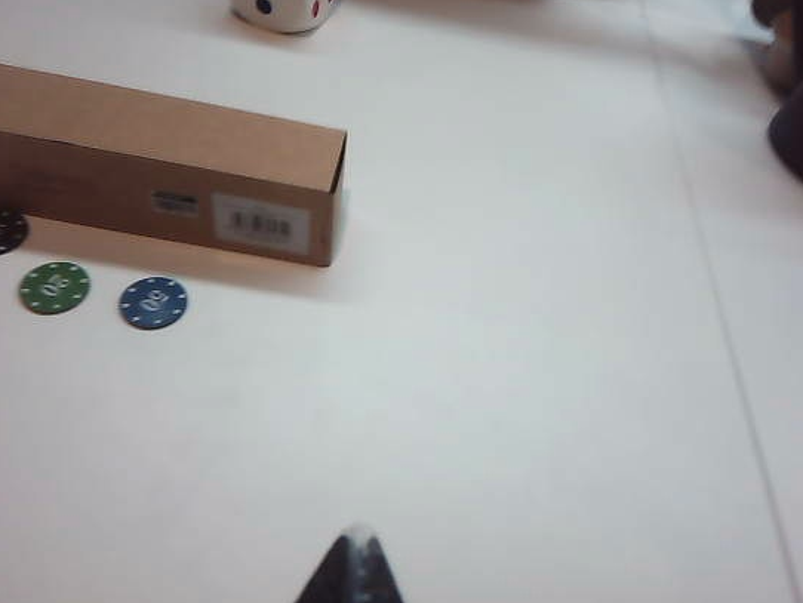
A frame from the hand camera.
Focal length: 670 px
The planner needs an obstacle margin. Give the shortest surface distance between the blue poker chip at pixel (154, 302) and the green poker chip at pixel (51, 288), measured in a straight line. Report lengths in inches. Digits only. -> 0.8
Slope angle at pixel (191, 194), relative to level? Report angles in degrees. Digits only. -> 87
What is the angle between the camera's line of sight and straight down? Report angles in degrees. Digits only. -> 39
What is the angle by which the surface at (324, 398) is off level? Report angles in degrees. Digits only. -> 0
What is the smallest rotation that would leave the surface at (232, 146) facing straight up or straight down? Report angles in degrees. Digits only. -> 0
